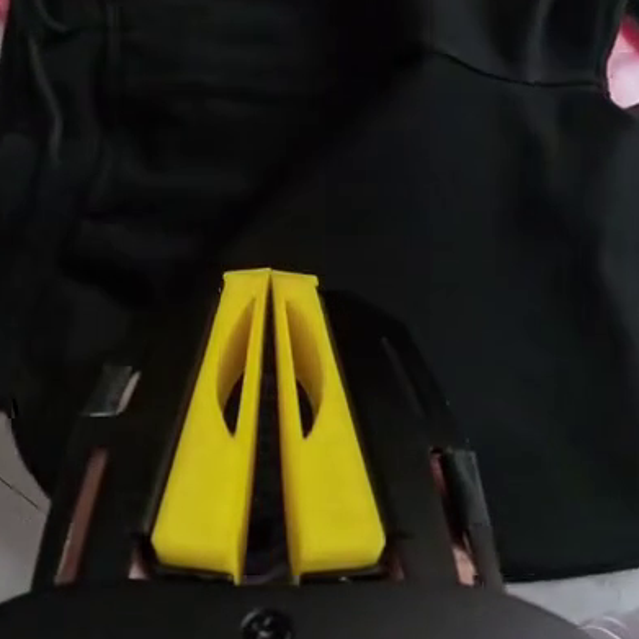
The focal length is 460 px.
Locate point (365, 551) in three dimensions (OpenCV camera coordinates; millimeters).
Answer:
(7, 35, 65)

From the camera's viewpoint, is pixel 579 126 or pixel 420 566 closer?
pixel 420 566

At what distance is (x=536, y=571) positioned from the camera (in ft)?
0.74

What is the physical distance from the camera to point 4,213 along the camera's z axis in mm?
179

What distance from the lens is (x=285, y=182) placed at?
0.20 m

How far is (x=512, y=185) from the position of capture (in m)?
0.21

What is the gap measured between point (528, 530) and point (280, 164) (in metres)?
0.23

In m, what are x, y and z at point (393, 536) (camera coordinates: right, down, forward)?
(0.012, 0.034, 0.067)

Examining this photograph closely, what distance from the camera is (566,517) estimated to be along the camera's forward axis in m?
0.23

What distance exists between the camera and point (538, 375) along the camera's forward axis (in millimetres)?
223

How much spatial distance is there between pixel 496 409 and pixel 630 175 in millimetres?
152

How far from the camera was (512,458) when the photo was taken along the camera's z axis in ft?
0.72

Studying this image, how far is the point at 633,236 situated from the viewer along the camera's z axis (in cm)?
22.4

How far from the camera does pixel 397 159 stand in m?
0.20

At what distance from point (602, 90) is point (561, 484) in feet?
0.72

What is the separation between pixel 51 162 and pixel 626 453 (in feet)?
1.12

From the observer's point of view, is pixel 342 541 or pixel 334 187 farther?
pixel 334 187

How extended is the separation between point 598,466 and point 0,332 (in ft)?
1.05

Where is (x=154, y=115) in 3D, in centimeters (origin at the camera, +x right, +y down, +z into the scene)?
(-7.5, -9.3, 18.7)

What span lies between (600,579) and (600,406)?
121 millimetres
